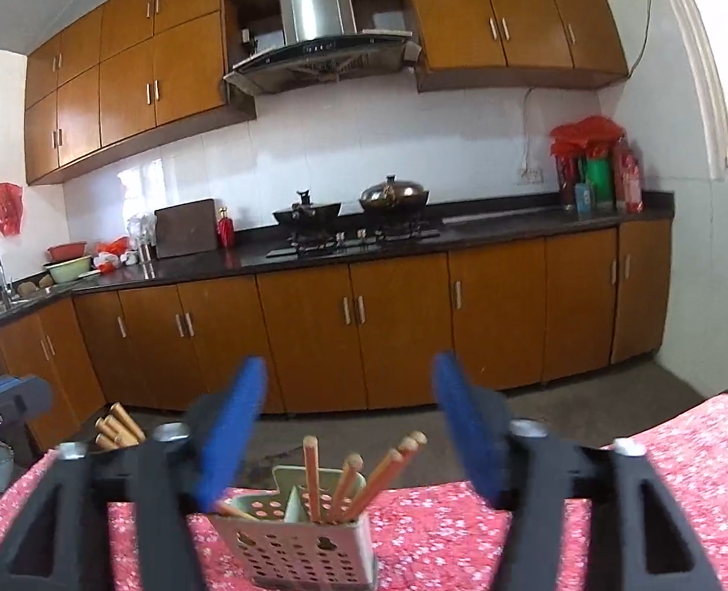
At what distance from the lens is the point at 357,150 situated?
1.799 m

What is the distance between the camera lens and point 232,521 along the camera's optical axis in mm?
240

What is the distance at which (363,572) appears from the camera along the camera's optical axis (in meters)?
0.264

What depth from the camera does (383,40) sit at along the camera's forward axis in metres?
1.250

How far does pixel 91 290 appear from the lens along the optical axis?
149.6 cm

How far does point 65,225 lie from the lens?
198.2 cm

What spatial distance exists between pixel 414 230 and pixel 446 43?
0.865 metres

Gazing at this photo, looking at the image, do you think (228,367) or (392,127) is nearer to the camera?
(228,367)

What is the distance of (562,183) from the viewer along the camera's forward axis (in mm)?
1689

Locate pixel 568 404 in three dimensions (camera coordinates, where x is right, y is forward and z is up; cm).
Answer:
(90.5, 139.6, -49.9)

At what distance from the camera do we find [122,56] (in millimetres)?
1327

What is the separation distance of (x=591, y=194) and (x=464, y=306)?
0.924 m

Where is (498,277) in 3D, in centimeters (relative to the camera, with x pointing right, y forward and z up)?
(52.9, 137.4, 6.4)

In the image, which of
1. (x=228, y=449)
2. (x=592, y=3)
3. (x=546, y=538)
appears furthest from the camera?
(x=592, y=3)

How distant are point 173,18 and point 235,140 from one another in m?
0.804

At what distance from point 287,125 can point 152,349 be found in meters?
1.353

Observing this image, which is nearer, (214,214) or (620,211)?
(620,211)

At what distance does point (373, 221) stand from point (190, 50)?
125.5 cm

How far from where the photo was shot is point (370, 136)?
177.5cm

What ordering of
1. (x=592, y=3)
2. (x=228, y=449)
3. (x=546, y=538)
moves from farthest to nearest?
1. (x=592, y=3)
2. (x=228, y=449)
3. (x=546, y=538)

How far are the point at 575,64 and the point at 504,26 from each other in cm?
39.2

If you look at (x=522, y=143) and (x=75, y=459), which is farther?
(x=522, y=143)

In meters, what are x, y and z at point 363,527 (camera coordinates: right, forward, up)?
(0.002, 0.259, -0.192)
